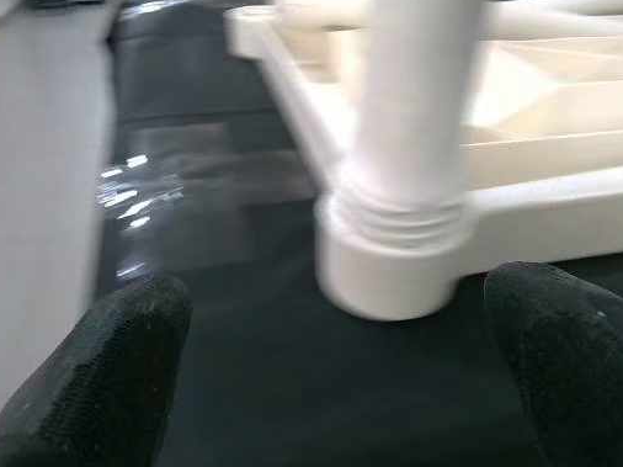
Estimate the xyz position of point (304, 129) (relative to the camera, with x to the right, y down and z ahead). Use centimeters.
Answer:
(-0.5, -6.8, 32.9)

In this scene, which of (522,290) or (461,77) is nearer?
(522,290)

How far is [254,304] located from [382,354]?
6.0 centimetres

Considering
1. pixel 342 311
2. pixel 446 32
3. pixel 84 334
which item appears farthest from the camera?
pixel 342 311

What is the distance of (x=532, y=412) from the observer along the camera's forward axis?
8.4 cm

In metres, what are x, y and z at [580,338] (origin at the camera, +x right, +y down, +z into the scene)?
(0.039, 0.015, 0.072)

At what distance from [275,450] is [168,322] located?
0.108 meters

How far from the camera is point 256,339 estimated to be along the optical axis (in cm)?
20.5

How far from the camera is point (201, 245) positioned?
0.830ft

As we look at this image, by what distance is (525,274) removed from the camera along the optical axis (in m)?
0.092

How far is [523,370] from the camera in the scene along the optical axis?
0.086 meters

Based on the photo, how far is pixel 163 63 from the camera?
46.2 cm

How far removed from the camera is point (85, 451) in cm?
6.1

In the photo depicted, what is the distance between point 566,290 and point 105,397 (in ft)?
0.235

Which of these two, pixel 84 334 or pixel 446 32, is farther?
pixel 446 32

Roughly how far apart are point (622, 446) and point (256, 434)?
0.135m

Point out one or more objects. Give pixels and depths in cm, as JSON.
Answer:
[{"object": "socket", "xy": [395, 268], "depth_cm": 19.6}]

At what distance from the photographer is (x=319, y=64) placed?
1.354 feet
